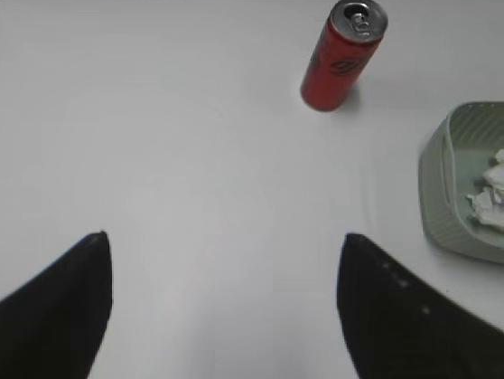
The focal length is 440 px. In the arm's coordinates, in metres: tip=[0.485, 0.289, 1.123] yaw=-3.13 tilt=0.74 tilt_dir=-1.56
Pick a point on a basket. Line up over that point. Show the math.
Basket: pixel (451, 170)
Spot straight below the gripper: (219, 310)
Offset right in the image ≈ 0.213 m
Offset up in the image ≈ 0.122 m
Image right, in the arm's axes = (cos(yaw), sin(yaw)) = (cos(-3.13), sin(-3.13)) = (-1.000, -0.012)
Image up, in the arm's axes = (-sin(yaw), cos(yaw)) = (0.012, -1.000)
Move = offset right × image right + offset up × image up = 0.213 × (-1.000, -0.012) + 0.122 × (0.012, -1.000) = (-0.212, -0.125) m
New position = tip + move = (0.485, 0.289) + (-0.212, -0.125) = (0.273, 0.164) m
Distance to move = √((-0.212)² + (-0.125)²) = 0.246 m
Lined up to begin with (within 0.02 m)? 0.246 ≥ 0.02, so no
